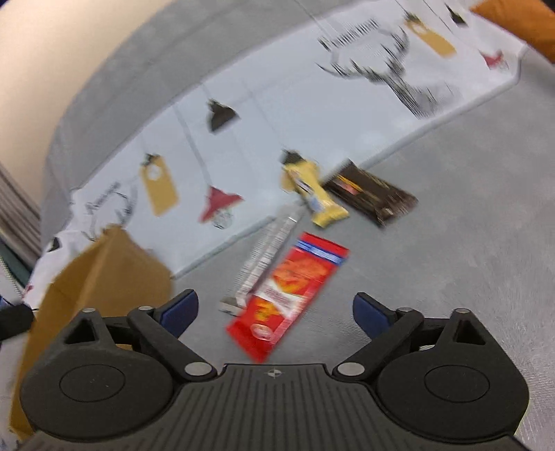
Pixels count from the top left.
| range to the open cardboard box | 10 inches |
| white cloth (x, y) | (312, 104) |
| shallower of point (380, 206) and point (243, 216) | point (380, 206) |
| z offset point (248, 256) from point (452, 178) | 4 inches |
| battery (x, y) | not in this picture |
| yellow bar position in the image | (314, 193) |
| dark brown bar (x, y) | (373, 194) |
